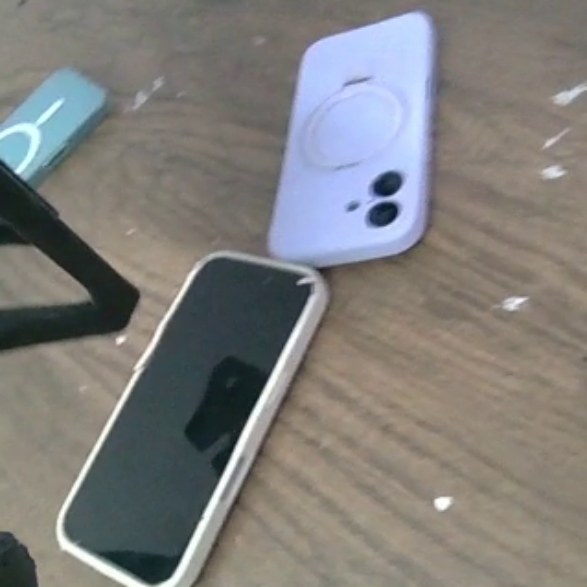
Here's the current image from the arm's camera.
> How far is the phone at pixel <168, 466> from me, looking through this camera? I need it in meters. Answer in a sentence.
The photo places the phone at pixel <168, 466> at a depth of 0.303 m.
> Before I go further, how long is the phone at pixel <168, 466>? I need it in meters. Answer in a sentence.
End to end, the phone at pixel <168, 466> spans about 0.153 m.
